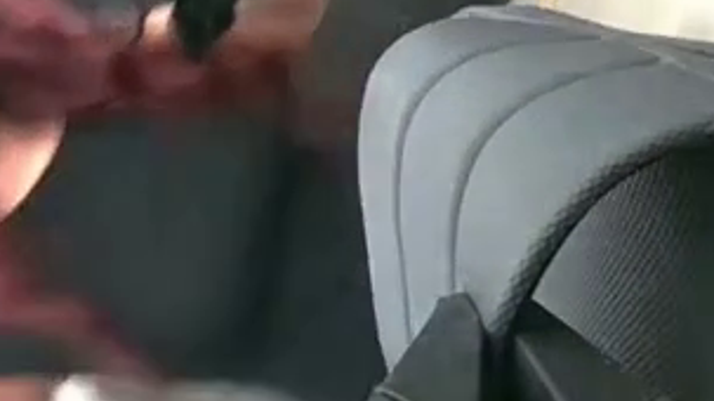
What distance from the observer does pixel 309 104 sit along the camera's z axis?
2.631 ft

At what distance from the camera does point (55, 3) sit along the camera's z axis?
0.693 m

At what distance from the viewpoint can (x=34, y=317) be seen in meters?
0.678

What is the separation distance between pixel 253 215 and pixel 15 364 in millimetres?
243

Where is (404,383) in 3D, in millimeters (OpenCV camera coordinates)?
(5, 18, 77)

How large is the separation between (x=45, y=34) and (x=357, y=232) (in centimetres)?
32.8

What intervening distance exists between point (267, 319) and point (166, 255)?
11.0 centimetres

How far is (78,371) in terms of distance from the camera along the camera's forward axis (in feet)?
2.279

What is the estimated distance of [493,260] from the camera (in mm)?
101

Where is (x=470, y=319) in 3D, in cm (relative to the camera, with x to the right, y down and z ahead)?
(1.4, 1.5, 9.5)

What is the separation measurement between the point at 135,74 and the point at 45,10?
3.57 inches

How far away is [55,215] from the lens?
683 mm

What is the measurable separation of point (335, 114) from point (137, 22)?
0.214 metres

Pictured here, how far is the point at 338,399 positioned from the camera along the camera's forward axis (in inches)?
29.72

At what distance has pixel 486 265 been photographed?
0.102 meters

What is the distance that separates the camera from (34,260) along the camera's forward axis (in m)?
0.678

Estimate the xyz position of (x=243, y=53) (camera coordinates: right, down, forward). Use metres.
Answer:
(-0.113, -0.150, 0.783)
